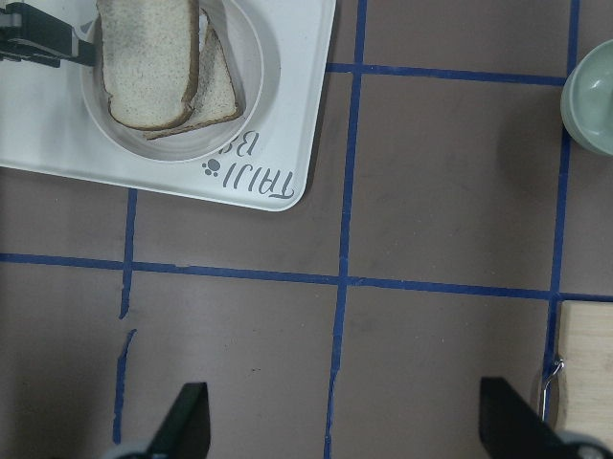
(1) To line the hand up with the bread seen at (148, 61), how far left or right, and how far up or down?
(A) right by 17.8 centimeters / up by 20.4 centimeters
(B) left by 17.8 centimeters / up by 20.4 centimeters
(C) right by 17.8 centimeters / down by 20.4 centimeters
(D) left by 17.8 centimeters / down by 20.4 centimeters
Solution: (B)
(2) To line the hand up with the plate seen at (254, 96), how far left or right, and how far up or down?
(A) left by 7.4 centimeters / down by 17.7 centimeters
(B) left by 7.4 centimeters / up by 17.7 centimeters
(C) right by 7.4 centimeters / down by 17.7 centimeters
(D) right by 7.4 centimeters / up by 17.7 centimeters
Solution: (B)
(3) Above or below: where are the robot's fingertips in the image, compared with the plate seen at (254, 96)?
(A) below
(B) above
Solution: (A)
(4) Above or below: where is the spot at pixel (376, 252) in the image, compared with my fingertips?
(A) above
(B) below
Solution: (A)
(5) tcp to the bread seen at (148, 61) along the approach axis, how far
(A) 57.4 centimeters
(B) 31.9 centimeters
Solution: (B)
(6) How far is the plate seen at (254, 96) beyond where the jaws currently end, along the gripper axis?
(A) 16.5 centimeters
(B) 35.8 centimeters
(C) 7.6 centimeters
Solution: (B)
